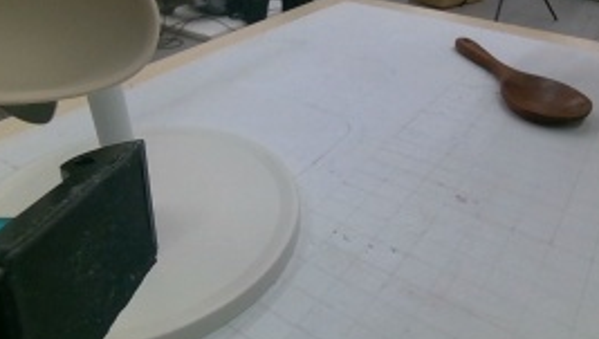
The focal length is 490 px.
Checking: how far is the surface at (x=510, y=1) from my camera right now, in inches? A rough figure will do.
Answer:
Approx. 116 in
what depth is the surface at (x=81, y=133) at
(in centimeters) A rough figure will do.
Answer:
Approx. 42 cm
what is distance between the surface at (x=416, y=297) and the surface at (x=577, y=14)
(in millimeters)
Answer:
Approx. 3122 mm
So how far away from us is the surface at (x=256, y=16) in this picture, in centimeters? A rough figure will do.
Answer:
Approx. 250 cm
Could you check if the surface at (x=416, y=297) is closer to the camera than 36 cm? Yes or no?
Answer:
Yes
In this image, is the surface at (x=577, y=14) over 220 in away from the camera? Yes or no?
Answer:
No
